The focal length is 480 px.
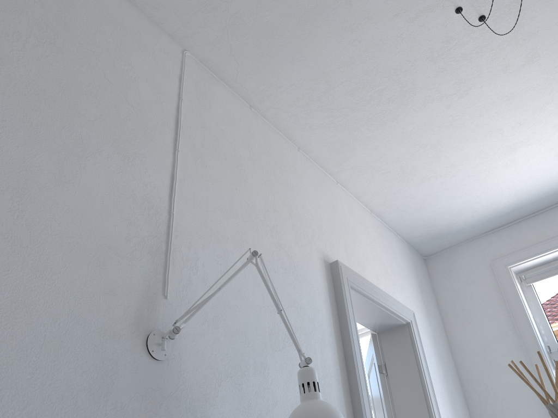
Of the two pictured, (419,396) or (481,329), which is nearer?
(419,396)

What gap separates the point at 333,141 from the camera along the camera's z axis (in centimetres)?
298

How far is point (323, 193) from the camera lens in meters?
3.02

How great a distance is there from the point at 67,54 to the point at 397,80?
1685 mm

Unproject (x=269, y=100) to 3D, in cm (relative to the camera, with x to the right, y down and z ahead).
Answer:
(-5, -63, 269)

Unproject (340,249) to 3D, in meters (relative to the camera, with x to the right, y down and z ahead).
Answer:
(0.36, 0.22, 2.86)

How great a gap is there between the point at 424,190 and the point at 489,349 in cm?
127

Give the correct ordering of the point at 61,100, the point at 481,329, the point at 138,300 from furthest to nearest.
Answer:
the point at 481,329, the point at 61,100, the point at 138,300

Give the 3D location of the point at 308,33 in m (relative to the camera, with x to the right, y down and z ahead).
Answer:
(0.15, -0.88, 2.37)

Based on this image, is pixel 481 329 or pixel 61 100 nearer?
pixel 61 100

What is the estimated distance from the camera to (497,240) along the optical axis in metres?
3.86

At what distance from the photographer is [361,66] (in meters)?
2.54

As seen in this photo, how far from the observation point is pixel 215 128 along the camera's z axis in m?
2.30

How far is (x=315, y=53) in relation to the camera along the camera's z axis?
246 cm

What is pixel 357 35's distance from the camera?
2393 millimetres

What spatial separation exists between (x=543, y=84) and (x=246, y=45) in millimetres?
1691

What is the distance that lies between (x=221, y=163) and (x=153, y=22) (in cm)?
74

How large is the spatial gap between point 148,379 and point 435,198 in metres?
2.69

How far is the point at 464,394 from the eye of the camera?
3.51 metres

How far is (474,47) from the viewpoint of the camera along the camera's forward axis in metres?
2.50

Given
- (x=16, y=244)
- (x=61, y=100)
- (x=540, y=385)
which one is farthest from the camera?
(x=540, y=385)

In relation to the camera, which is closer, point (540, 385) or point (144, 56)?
point (144, 56)

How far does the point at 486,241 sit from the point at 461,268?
293 millimetres
